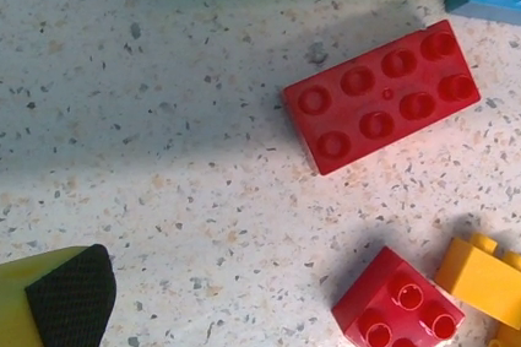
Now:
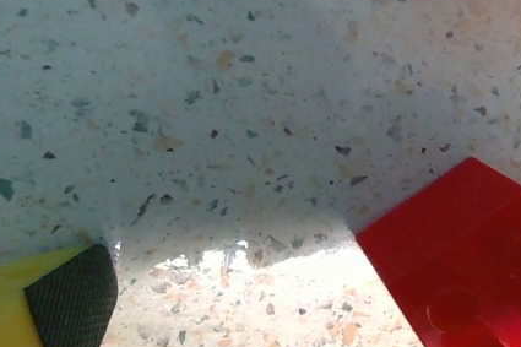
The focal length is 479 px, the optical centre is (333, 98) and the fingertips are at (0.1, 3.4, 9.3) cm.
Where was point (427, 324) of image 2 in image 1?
out of view
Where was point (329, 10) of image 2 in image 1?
[278, 193]
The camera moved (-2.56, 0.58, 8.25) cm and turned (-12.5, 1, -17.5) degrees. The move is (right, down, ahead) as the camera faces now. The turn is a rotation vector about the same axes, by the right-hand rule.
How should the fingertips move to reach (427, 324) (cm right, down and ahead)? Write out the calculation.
In image 1: out of view, so can't triangulate
Estimated depth ≈ 8.8 cm
Right of the camera = (x − centre x) × depth / focal length = (427 − 333) × 8.8 / 479 = 1.7 cm
Down from the camera = (y − centre y) × depth / focal length = (324 − 98) × 8.8 / 479 = 4.2 cm
From the fingertips = (right, down, depth) − fingertips = (1.7, 4.2, 8.8) − (0.1, 3.4, 9.3) = (1.6, 0.8, -0.5) cm
Would closing now pinch that exact spot? yes
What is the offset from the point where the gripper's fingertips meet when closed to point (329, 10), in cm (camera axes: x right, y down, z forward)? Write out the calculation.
In image 1: (278, 193)
Lens distortion: small
With the camera's turn undone = (278, 193) rotated by (12.5, -1, 17.5) degrees = (261, 67)
Disparity in x = 261 − 329 = -68 px
Pixels from centre = 261 − 333 = -72 px
Depth = (focal length × move right − pixels from centre × move ahead) / disparity = (479 × (-2.56) − (-72) × 8.25) / (-68) = (-1226.24 − (-594)) / (-68) = -632.24 / (-68) = 9.3 cm
Right of the camera = (x − centre x) × depth / focal length = (329 − 333) × 9.3 / 479 = -0.1 cm
Down from the camera = (y − centre y) × depth / focal length = (10 − 98) × 9.3 / 479 = -1.7 cm
From the fingertips = (right, down, depth) − fingertips = (-0.1, -1.7, 9.3) − (0.1, 3.4, 9.3) = (-0.2, -5.1, 0.0) cm
Would closing now pinch that exact spot? no
